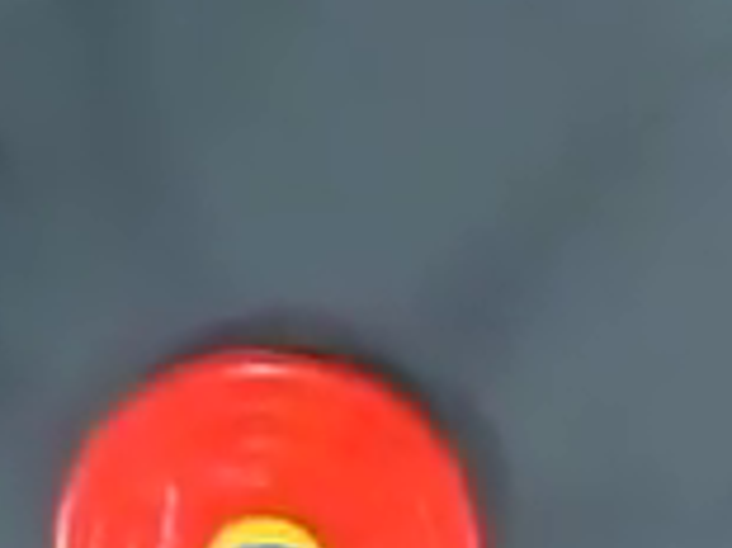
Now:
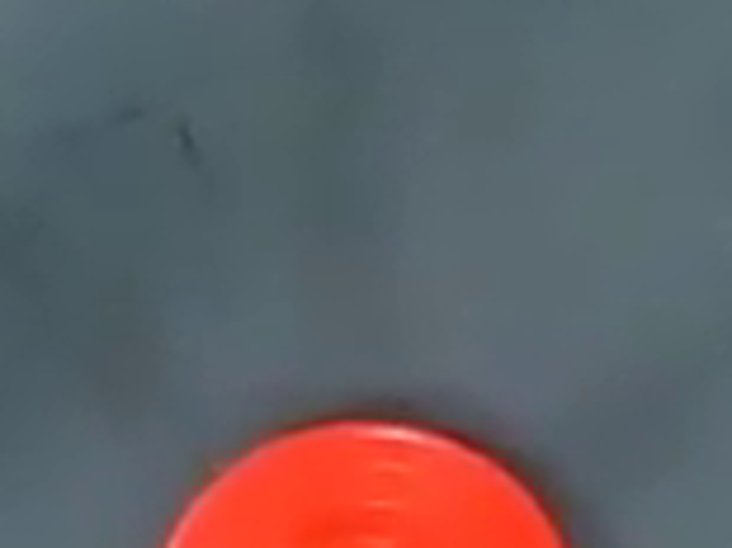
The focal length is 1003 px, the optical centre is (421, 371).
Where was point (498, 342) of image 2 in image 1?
[325, 250]
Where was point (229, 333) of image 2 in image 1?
[58, 309]
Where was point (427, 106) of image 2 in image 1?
[200, 22]
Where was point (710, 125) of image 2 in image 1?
out of view
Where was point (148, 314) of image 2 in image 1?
out of view
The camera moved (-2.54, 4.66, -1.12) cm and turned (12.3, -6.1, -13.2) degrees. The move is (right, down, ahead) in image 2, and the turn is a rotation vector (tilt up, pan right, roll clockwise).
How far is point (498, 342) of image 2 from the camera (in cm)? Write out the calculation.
Same point in image 1: (325, 250)
Lens distortion: small
With the camera's turn undone = (325, 250) rotated by (-12.3, 6.1, 13.2) degrees = (437, 458)
Parallax in y = 458 − 342 = 116 px
Pixels from centre = 458 − 371 = 87 px
Depth = (focal length × move down − pixels from centre × move ahead) ÷ parallax = (1003 × 4.66 − 87 × (-1.12)) ÷ 116 = (4673.98 − (-97.44)) ÷ 116 = 4771.42 ÷ 116 = 41.1 cm
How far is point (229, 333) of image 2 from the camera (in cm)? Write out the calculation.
Same point in image 1: (58, 309)
Lens distortion: too large to triangulate
Estimated depth ≈ 41.2 cm
